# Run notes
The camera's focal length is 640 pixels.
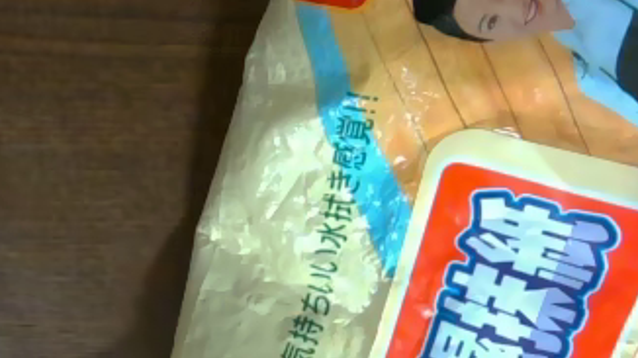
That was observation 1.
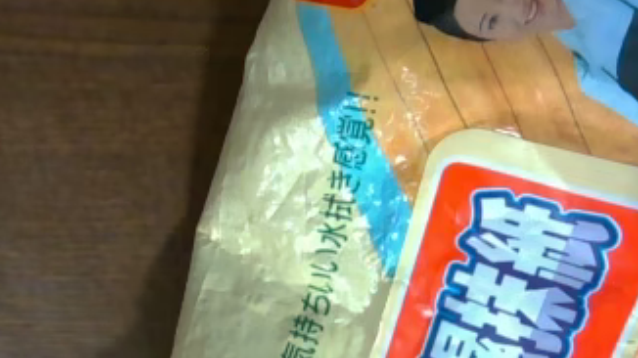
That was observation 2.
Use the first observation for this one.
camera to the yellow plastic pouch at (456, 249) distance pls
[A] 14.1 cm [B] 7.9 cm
A

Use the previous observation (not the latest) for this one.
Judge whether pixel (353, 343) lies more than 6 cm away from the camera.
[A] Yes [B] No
A

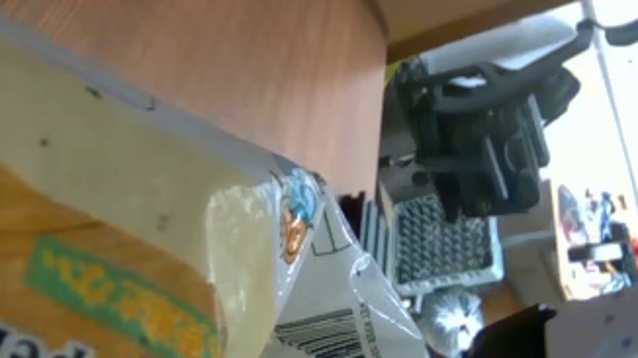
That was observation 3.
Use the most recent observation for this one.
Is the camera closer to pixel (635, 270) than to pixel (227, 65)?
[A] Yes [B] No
B

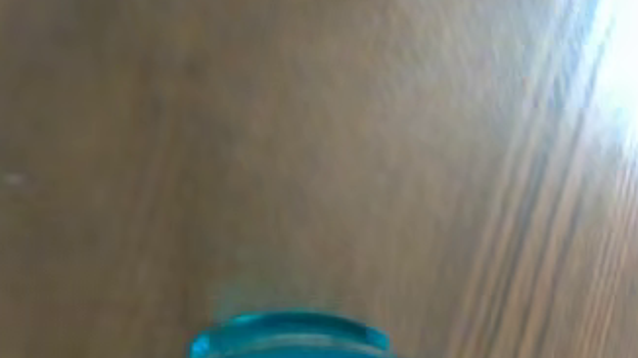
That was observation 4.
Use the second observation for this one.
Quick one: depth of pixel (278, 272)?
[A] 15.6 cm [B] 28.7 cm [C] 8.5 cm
A

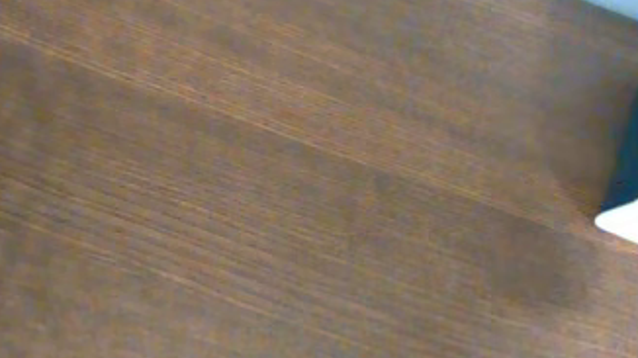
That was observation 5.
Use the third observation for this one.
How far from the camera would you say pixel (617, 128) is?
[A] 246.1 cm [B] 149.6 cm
A

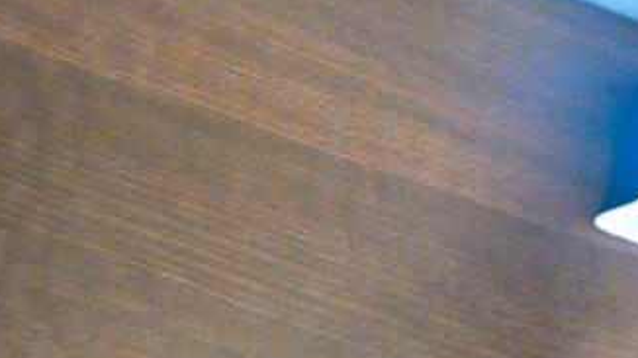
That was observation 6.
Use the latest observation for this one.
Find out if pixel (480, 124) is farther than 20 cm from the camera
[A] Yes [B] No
A

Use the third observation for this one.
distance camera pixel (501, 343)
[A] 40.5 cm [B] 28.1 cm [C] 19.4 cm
A

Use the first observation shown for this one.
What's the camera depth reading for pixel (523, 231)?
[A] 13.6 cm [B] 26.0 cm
A

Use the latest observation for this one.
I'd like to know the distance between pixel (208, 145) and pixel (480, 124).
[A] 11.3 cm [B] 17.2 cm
B

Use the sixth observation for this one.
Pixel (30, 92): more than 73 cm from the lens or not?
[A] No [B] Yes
A

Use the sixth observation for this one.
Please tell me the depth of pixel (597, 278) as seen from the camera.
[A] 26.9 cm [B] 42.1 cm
B

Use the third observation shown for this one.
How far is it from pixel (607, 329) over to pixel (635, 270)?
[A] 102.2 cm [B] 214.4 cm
B

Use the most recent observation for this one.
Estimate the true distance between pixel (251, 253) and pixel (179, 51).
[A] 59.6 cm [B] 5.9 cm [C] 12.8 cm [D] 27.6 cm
C

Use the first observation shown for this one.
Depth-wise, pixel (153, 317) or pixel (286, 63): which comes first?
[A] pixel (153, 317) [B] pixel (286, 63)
B

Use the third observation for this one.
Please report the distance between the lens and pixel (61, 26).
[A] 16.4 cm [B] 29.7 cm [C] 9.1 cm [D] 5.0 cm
B

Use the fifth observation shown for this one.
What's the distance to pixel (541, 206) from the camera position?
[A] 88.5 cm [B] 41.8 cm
B

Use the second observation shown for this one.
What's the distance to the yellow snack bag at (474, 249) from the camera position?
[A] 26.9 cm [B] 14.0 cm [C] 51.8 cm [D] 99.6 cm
B

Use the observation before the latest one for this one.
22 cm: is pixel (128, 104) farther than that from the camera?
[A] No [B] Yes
B

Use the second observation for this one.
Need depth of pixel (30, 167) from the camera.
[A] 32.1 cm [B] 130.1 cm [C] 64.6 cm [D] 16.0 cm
D

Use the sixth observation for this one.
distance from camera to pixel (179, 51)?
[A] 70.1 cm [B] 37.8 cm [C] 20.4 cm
B

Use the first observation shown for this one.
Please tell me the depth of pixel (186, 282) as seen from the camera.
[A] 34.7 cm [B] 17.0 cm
B

